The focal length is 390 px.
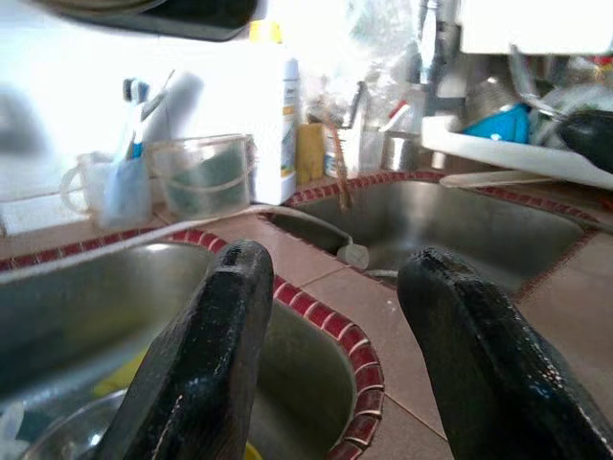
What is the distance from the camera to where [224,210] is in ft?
1.476

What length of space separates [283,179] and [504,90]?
0.485 metres

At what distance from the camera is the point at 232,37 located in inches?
19.86

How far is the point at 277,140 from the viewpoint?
493 millimetres

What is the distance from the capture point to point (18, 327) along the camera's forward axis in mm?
362

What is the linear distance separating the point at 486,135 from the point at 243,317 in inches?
30.27

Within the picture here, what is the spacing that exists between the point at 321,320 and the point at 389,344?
5.8cm

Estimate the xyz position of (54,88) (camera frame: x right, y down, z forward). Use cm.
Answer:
(-26.5, -14.4, 40.0)

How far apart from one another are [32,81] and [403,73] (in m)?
0.432

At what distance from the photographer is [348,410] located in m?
0.244

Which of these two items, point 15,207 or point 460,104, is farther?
point 460,104

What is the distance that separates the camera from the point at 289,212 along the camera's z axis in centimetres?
53.1

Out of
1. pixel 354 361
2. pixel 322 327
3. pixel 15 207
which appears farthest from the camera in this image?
pixel 15 207

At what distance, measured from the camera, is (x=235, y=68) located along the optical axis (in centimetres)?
49.1

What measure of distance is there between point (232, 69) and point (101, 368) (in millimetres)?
387

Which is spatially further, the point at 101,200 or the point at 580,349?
the point at 101,200

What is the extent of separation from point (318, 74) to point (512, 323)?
23.73 inches

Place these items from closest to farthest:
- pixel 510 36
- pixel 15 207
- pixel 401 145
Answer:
pixel 15 207 < pixel 510 36 < pixel 401 145

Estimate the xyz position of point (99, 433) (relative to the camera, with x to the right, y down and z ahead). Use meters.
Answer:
(-0.162, 0.158, 0.297)

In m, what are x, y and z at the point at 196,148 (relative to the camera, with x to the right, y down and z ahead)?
(-0.121, -0.086, 0.415)

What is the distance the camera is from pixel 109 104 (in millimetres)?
438

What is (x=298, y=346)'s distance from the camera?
330 mm

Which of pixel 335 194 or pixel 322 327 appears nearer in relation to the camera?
pixel 322 327
